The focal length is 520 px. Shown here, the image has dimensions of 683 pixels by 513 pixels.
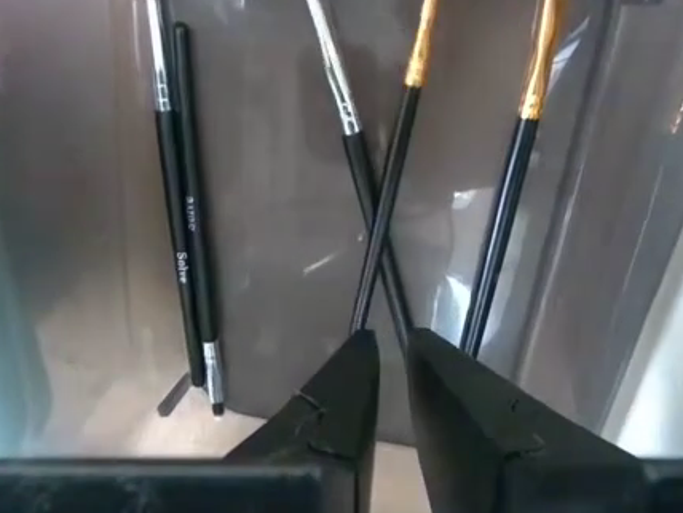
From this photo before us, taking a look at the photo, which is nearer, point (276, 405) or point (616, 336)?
point (616, 336)

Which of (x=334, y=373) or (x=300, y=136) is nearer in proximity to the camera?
(x=334, y=373)

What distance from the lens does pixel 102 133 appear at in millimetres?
171

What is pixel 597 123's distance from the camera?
0.464 feet

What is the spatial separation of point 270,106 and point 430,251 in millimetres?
68

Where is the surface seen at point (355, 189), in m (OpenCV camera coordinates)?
(0.004, -0.021, 0.165)

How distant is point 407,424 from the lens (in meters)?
0.204

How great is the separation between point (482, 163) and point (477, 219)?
1.8cm

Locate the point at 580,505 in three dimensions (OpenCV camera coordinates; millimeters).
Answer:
(21, 21, 44)

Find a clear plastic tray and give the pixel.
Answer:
(55, 205)

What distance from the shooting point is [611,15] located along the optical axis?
5.11 inches

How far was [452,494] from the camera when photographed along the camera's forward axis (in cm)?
7.7

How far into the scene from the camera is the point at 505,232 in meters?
0.157

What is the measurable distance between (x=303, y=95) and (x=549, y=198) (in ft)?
0.261

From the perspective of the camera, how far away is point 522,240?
0.161m

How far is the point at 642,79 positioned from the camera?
0.135 meters

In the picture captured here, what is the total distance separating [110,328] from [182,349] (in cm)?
2.9
